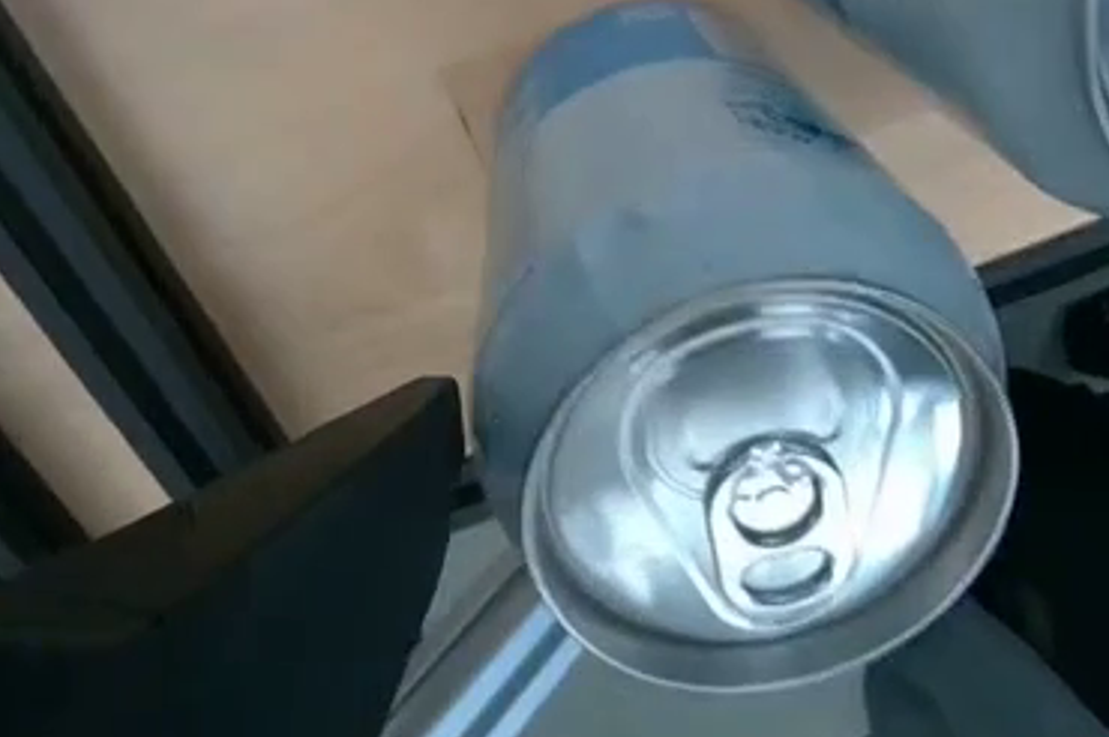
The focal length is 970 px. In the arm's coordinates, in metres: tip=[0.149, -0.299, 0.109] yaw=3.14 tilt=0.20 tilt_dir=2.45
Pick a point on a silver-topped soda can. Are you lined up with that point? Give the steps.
Silver-topped soda can: at (744, 432)
Where the gripper would land: (787, 422)
Gap right in the picture ≈ -0.006 m
Gap up in the picture ≈ 0.001 m
Picture right, in the arm's axes = (cos(yaw), sin(yaw)) = (cos(3.14), sin(3.14)) = (-1.000, 0.002)
Picture up, in the arm's axes = (-sin(yaw), cos(yaw)) = (-0.002, -1.000)
Move = gap right * picture right + gap up * picture up = -0.006 * (-1.000, 0.002) + 0.001 * (-0.002, -1.000) = (0.006, -0.001) m
Goal = tip + move = (0.149, -0.299) + (0.006, -0.001) = (0.155, -0.300) m
Length of the move = sqrt(0.006^2 + (-0.001)^2) = 0.006 m
Lined up (within 0.02 m)? 0.006 < 0.02, so yes
